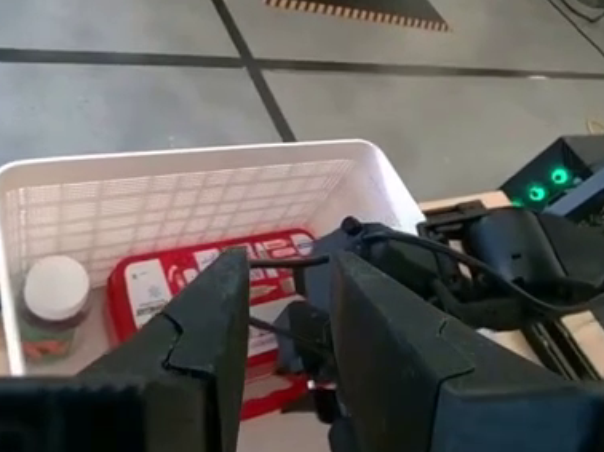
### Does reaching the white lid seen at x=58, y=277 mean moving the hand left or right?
Left.

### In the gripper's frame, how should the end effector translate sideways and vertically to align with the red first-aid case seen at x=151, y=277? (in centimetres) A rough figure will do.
Left by 10 centimetres and down by 20 centimetres.

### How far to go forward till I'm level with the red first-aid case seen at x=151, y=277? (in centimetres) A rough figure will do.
34 centimetres.

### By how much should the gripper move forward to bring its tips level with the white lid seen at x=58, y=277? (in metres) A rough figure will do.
0.28 metres.

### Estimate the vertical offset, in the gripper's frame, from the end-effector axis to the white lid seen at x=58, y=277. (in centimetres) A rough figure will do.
Down by 16 centimetres.

